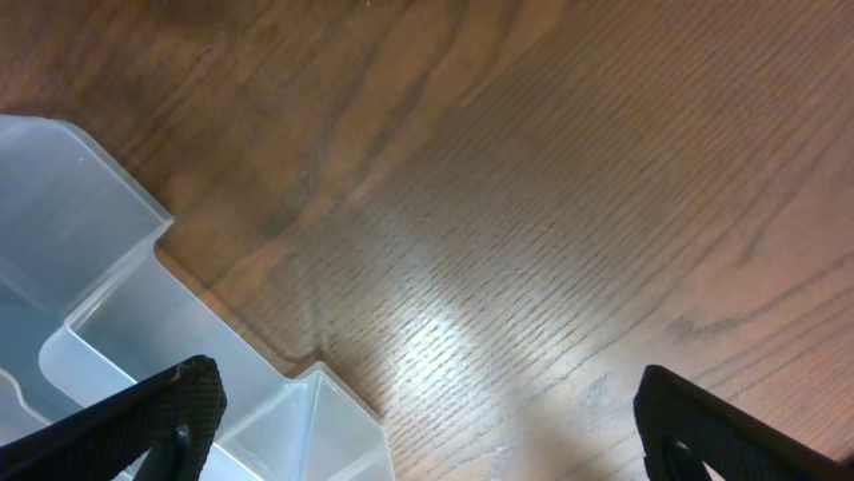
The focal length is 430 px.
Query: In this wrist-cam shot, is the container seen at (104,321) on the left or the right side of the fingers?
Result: Left
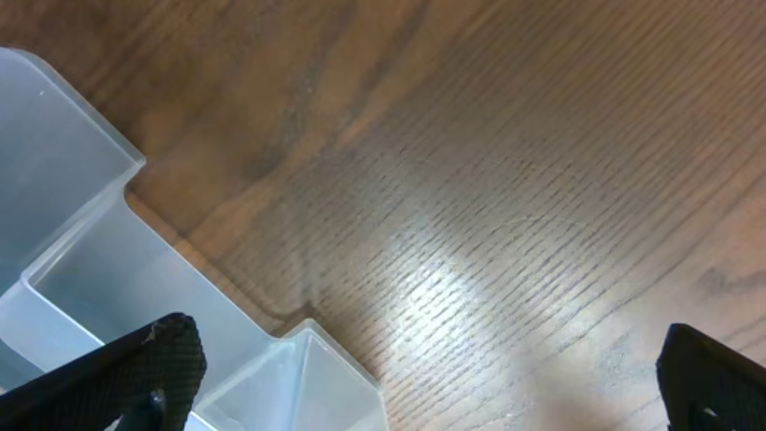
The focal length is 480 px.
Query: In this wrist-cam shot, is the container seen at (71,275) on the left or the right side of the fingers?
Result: Left
